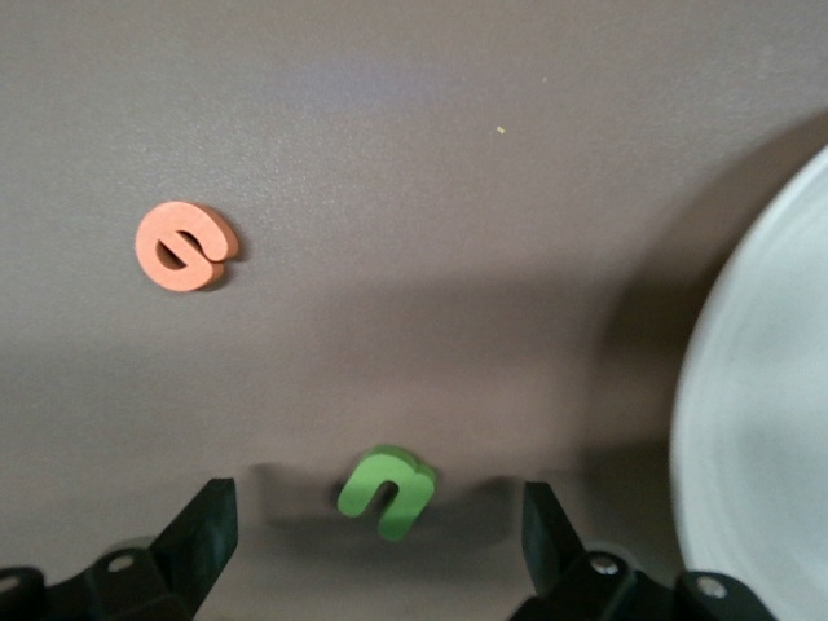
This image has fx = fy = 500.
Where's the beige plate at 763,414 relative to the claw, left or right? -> right
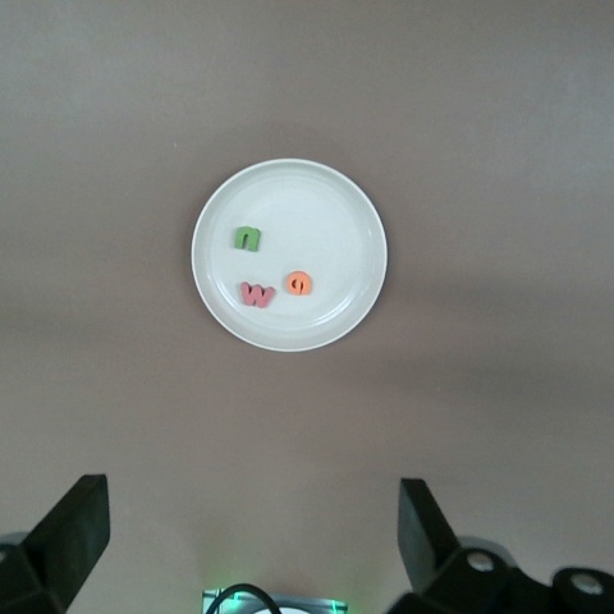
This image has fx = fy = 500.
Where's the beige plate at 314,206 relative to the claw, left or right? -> right
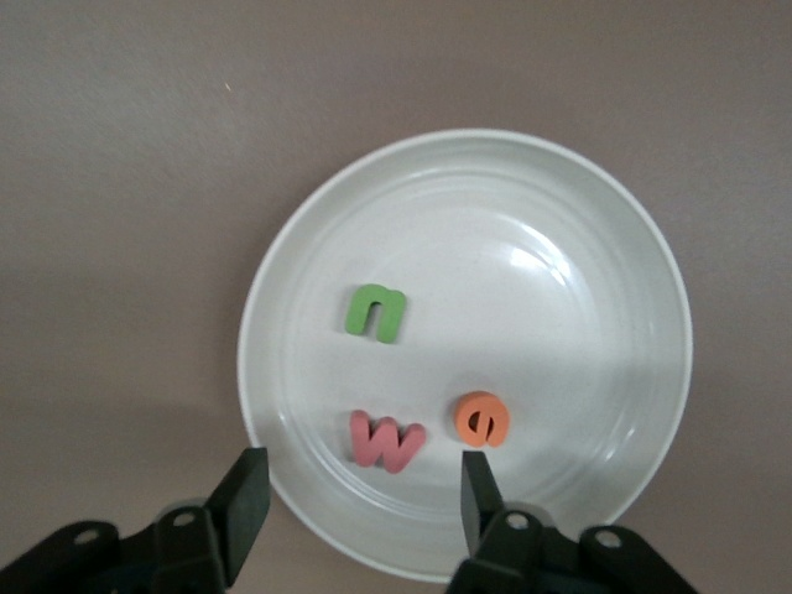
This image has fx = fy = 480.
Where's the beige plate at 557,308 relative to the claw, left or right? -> right
